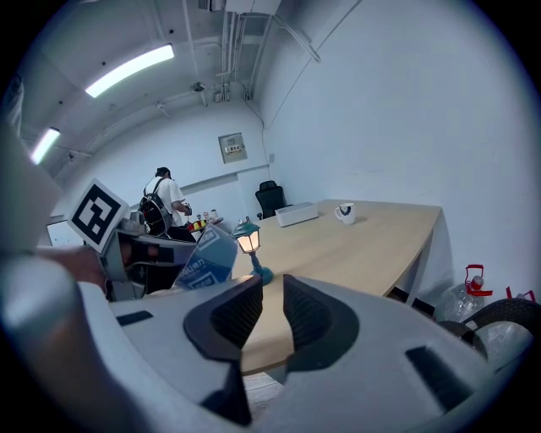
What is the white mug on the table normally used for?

It is normally used for drinking hot drinks such as coffee or tea.

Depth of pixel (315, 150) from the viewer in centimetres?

around 122.6 cm

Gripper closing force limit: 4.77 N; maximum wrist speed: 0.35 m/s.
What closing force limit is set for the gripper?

The gripper's closing force limit is 4.77 N.

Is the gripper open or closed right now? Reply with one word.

Open

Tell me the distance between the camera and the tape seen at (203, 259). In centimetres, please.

around 11.6 cm

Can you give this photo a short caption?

Gripper approaching a small lamp on a table

